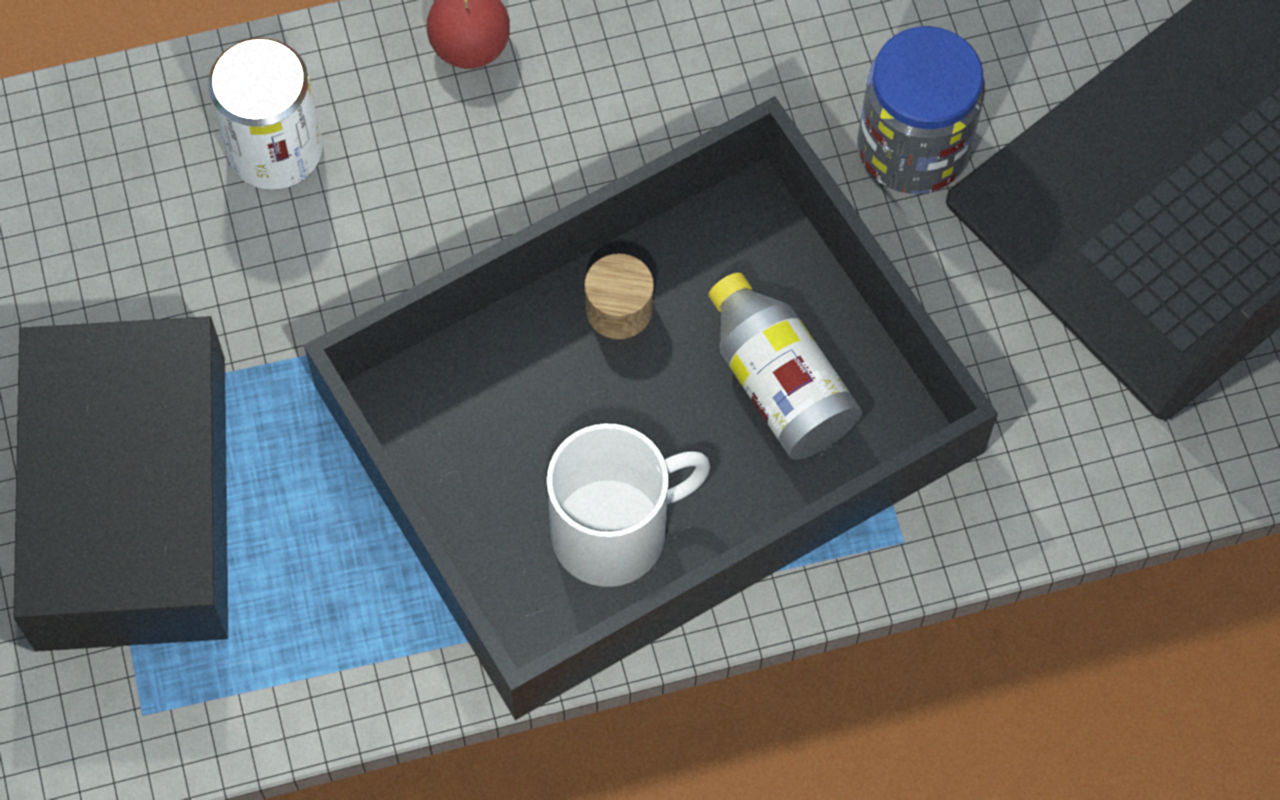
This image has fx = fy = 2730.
> How long does the bottle measure from end to end?
[a] 15 centimetres [b] 31 centimetres
[a] 15 centimetres
> Jaw opening for the mug?
[a] 6 centimetres [b] 20 centimetres [c] 13 centimetres [d] 9 centimetres
[d] 9 centimetres
> What is the distance between the camera and the jar?
[a] 199 centimetres [b] 517 centimetres [c] 321 centimetres [d] 834 centimetres
[a] 199 centimetres
> I'd like to know the width of the box.
[a] 26 centimetres [b] 15 centimetres [c] 46 centimetres [d] 8 centimetres
[b] 15 centimetres
> Jaw opening for the jar?
[a] 9 centimetres [b] 25 centimetres [c] 5 centimetres [d] 15 centimetres
[a] 9 centimetres
